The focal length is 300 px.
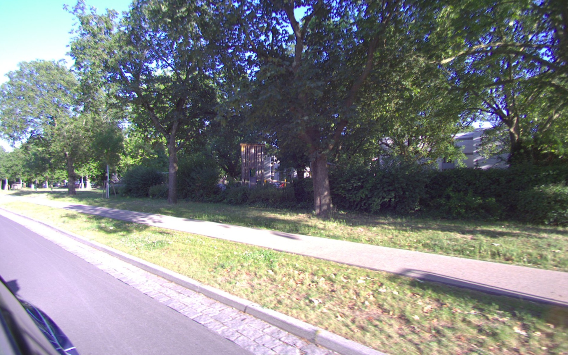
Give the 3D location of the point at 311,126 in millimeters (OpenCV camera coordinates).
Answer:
(1044, -1622, 9781)

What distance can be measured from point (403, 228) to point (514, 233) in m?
2.18

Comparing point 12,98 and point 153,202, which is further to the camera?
point 12,98

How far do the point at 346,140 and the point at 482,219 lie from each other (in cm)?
432

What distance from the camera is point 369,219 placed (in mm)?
8813

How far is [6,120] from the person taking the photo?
23921mm

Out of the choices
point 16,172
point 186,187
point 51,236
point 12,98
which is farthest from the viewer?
point 16,172

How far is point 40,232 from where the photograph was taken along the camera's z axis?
9.19 metres

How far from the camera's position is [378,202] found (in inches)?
381

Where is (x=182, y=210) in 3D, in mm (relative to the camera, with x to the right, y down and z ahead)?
(-4426, 1481, 13400)

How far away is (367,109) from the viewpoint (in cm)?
924

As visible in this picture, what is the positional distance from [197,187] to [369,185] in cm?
1071

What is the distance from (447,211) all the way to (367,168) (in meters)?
2.71

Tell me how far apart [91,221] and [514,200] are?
45.9 ft

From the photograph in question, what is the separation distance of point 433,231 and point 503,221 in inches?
99.8

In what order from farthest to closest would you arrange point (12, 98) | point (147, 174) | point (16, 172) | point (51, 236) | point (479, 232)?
point (16, 172), point (12, 98), point (147, 174), point (51, 236), point (479, 232)

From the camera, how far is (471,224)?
7435mm

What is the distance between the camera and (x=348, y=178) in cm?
994

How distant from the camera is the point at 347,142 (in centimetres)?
954

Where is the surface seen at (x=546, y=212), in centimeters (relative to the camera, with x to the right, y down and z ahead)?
(649, 85, 716)

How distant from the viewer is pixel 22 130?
81.7 feet

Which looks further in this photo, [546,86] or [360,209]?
[360,209]

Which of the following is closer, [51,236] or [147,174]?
[51,236]
